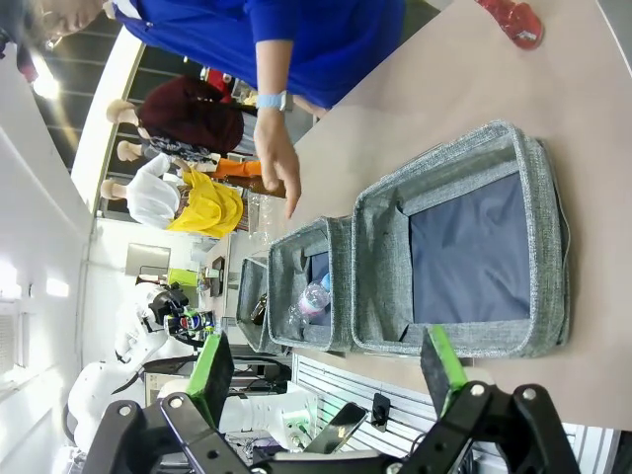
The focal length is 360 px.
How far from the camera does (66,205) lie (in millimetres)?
3881

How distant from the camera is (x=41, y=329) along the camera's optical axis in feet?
10.064

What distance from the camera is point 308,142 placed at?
0.951 m

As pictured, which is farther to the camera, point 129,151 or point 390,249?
point 129,151

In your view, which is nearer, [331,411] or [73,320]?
[331,411]

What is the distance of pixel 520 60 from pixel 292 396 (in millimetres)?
1026

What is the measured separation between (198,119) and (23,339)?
2.603m

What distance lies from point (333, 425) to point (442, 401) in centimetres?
68.4

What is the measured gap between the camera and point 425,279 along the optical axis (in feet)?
1.568

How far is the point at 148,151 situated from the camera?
2577 mm

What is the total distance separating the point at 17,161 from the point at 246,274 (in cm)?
278.6

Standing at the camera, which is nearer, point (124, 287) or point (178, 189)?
point (178, 189)

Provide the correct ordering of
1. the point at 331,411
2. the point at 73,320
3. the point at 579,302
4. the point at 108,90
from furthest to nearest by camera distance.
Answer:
the point at 108,90, the point at 73,320, the point at 331,411, the point at 579,302

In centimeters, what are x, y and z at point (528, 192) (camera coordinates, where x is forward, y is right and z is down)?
(26.5, 18.0, -4.3)

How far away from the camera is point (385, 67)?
2.100 feet

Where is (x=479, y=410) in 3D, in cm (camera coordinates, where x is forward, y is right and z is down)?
(9.1, 4.8, 4.9)

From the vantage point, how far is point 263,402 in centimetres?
100.3

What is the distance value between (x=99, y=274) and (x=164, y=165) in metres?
3.931

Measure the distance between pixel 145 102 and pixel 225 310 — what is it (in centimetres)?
145.8

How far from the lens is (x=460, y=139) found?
1.145 feet

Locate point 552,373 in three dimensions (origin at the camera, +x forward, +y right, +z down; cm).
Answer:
(28.8, 23.7, 13.1)

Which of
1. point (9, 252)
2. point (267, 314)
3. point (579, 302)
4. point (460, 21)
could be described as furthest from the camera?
point (9, 252)

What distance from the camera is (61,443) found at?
312.5 cm
